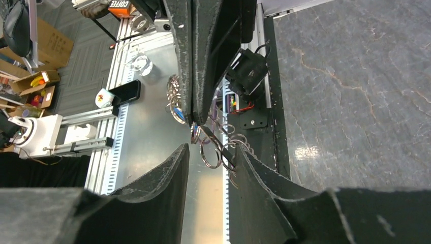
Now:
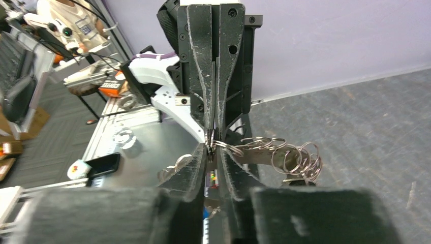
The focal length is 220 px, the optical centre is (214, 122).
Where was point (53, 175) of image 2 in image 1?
[90, 100]
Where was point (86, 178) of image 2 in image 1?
[112, 106]
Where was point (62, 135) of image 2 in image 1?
[89, 62]
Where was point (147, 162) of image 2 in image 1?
[166, 88]
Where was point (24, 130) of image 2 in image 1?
[36, 65]
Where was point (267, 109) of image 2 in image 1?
[297, 21]
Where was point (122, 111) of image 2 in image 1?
[136, 34]
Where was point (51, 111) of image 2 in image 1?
[73, 37]
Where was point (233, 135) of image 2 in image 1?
[253, 57]
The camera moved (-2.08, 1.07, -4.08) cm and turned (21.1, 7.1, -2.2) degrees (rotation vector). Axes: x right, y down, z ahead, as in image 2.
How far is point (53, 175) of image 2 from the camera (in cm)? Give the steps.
Same point in image 1: (90, 100)
Lens distortion: small
With the camera's turn undone = (90, 100) rotated by (-21.1, -7.1, 2.2) degrees = (46, 178)
Parallax in x = 46 - 53 = -7 px, too small to triangulate
Depth by eye ≈ 192.8 cm
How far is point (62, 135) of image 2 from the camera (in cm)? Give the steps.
Same point in image 1: (89, 62)
Lens distortion: small
With the camera's turn undone = (89, 62) rotated by (-21.1, -7.1, 2.2) degrees = (56, 138)
Parallax in x = 56 - 62 = -6 px, too small to triangulate
Depth by eye ≈ 229.9 cm
